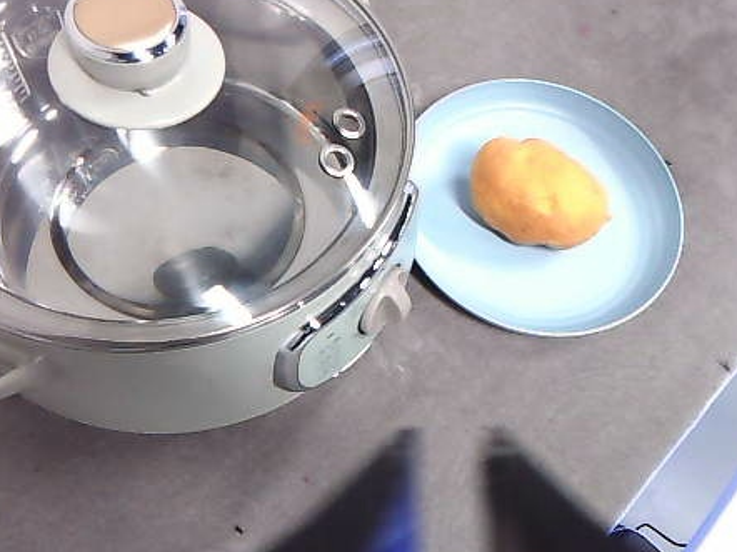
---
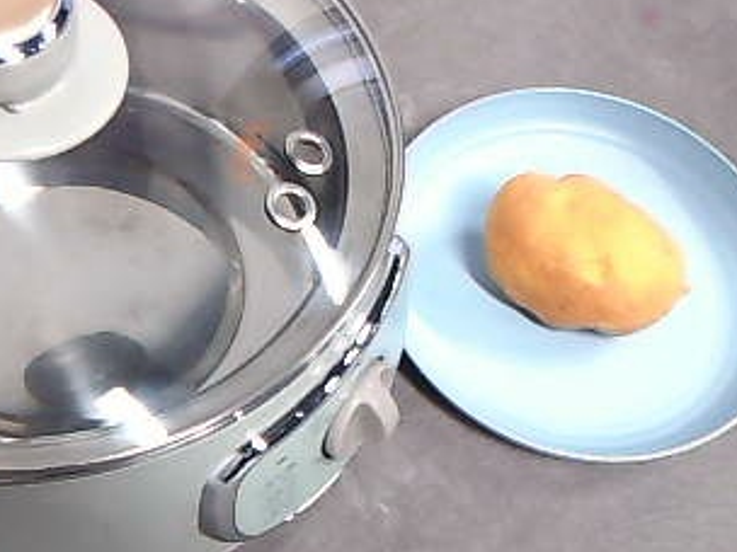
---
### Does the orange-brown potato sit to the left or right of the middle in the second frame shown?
Right

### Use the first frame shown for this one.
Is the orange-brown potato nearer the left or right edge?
Right

